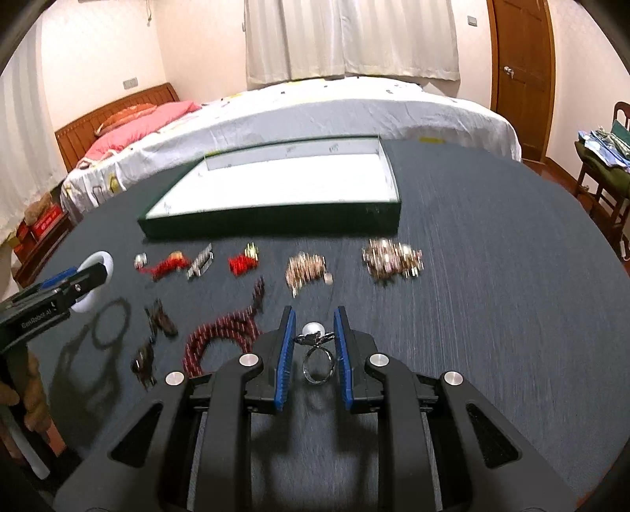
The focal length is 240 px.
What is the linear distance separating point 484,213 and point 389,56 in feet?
5.737

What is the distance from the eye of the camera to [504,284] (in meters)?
0.160

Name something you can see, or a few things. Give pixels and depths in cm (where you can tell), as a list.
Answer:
- silver pearl ring (315,357)
- dark knotted cord (164,321)
- white floor (282,184): 32.4 cm
- dark red bead string (225,326)

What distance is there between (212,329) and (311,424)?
0.099 m

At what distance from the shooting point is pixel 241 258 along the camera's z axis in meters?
0.214

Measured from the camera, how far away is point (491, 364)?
0.385 feet

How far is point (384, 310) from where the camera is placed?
165mm

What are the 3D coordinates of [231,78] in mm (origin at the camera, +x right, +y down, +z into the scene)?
(-717, -1498, 1591)

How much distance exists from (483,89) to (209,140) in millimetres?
2104

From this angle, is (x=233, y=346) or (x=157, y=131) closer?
(x=233, y=346)

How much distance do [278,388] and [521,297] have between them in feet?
0.662

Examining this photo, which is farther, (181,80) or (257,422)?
(181,80)

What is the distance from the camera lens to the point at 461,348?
0.132m

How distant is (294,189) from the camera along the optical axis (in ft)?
1.018

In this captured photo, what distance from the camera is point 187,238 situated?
0.267 m

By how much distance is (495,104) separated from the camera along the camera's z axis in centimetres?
131.5

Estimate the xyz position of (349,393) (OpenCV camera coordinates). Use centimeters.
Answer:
(1.1, 4.2, 6.4)

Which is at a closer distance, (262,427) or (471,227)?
(262,427)
